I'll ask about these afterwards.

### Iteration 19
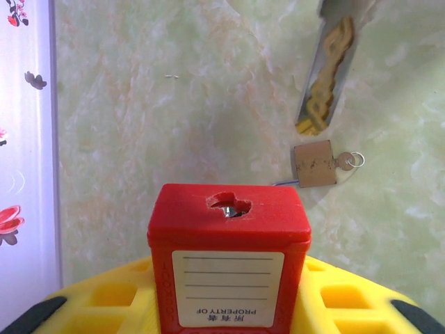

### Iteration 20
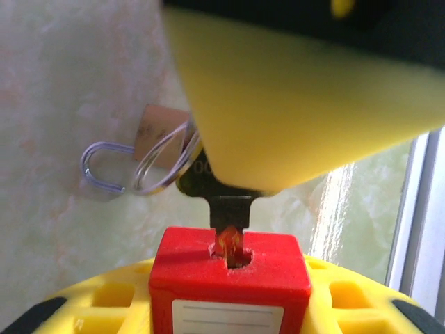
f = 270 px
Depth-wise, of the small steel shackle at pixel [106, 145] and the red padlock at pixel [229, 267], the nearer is the red padlock.
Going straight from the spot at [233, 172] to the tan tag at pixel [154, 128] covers 17.2 centimetres.
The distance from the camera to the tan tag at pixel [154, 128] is 21.4 centimetres.
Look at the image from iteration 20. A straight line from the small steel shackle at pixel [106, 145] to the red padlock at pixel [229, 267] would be 19.2 centimetres long.
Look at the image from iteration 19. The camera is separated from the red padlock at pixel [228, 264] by 6.6 centimetres.
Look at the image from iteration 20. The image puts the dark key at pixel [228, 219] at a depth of 7.0 centimetres.
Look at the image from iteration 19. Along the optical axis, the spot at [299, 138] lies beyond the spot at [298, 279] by 25.4 centimetres.
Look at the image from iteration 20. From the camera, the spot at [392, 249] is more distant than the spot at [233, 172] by 16.4 centimetres.
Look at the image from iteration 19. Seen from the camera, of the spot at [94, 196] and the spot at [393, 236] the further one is the spot at [94, 196].
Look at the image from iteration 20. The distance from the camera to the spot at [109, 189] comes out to 22.1 centimetres.
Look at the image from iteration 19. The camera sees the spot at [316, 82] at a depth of 31.4 centimetres.
